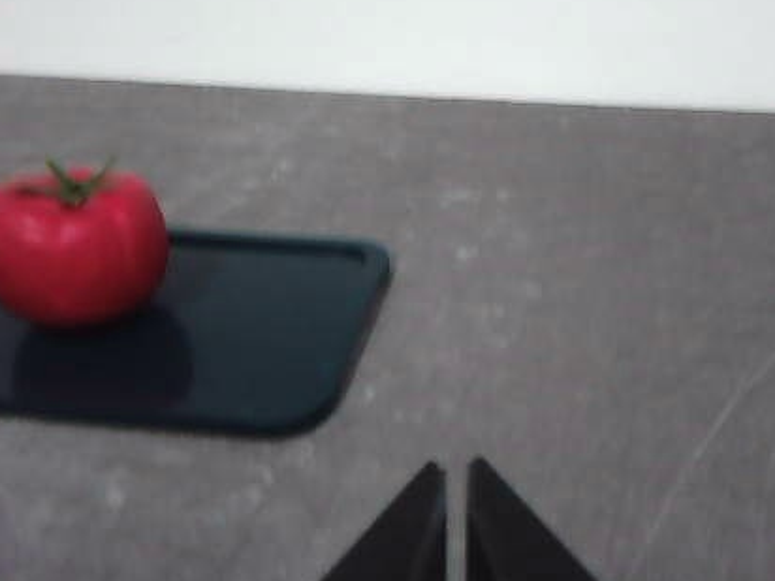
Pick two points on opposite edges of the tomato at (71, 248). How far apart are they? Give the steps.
Real size ~ 7.5 cm
Endpoints: (71, 168), (71, 326)
Apparent size = 326 - 168 = 158 px
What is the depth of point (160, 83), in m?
0.74
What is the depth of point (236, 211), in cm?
52.2
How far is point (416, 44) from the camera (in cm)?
70.5
